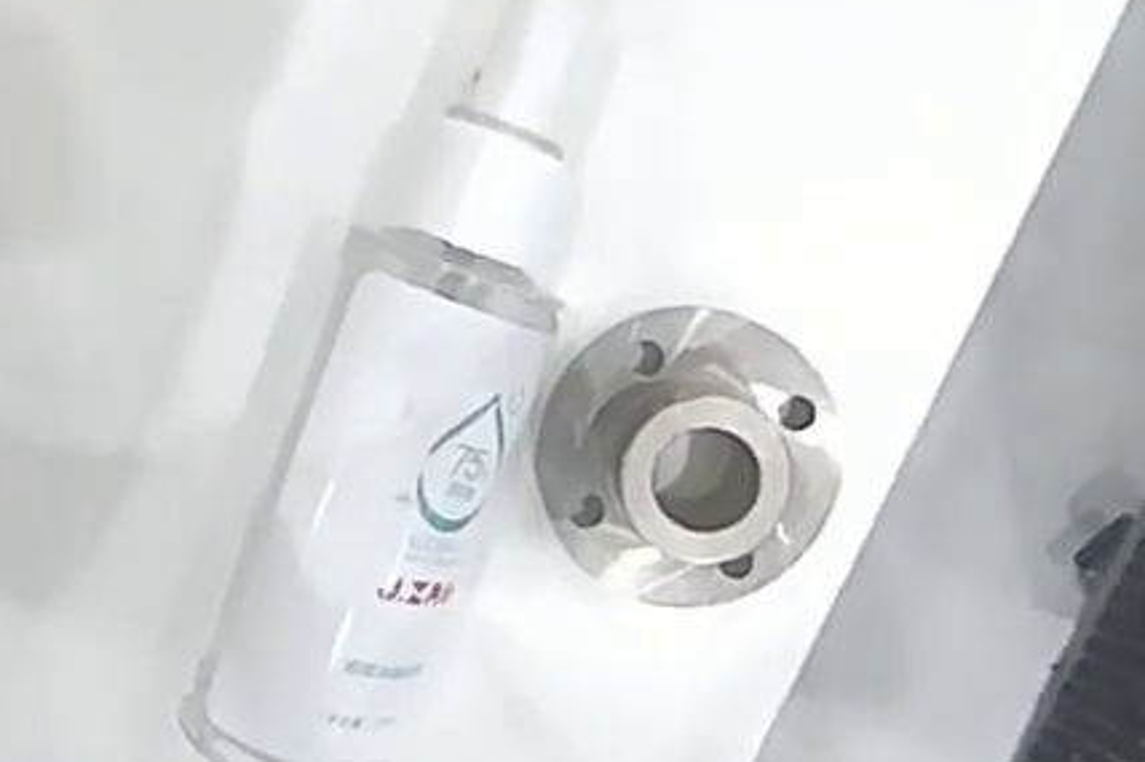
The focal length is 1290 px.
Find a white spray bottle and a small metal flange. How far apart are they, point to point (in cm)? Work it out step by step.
White spray bottle: at (413, 407), depth ≈ 21.2 cm
Small metal flange: at (694, 453), depth ≈ 22.9 cm
Offset in the image plane ≈ 4.9 cm
Depth offset = 22.9 − 21.2 = 1.7 cm
Total distance = √(offset in the image plane² + depth offset²) = √(4.9² + 1.7²) = 5.2 cm
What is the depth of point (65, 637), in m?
0.26
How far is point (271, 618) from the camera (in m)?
0.23
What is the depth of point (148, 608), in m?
0.25
